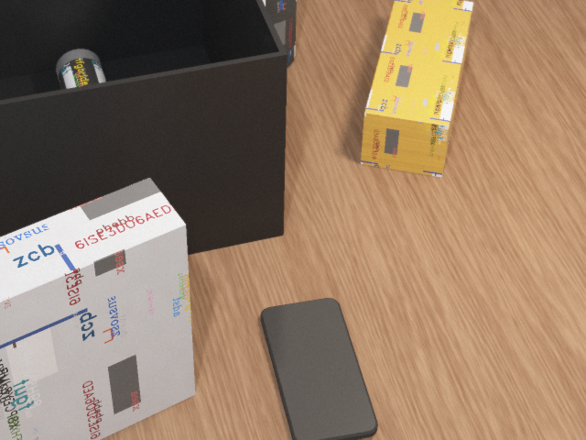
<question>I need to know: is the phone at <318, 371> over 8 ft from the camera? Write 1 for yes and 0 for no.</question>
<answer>0</answer>
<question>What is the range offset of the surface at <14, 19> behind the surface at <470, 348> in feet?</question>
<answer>about 0.6 ft</answer>
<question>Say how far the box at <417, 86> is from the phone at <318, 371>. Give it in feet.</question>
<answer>about 1.1 ft</answer>
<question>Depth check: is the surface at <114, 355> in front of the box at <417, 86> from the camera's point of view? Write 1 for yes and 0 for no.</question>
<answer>1</answer>
